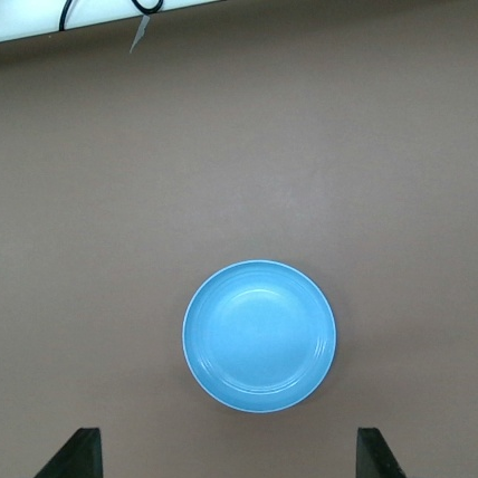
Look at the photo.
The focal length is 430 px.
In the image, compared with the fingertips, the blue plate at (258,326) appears higher.
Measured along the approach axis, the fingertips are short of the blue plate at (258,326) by 40.6 cm.
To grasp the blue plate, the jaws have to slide right.
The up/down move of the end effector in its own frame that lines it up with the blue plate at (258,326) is 4.4 cm down.
